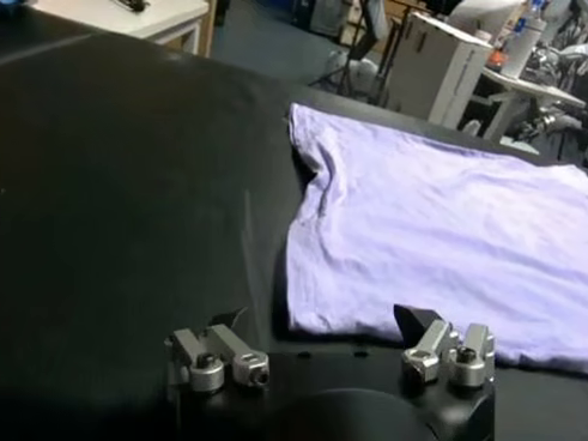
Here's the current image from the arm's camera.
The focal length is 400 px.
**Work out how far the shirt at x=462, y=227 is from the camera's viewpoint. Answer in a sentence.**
I'd estimate 38.8 centimeters.

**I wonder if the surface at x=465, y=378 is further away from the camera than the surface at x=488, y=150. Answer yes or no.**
No.

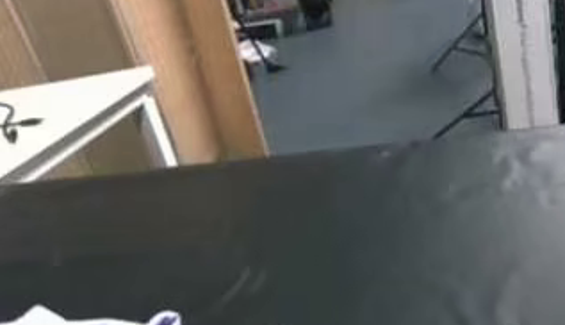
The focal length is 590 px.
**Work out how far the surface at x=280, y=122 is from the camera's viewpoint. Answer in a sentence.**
I'd estimate 335.4 centimeters.

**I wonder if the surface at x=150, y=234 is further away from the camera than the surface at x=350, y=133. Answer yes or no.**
No.

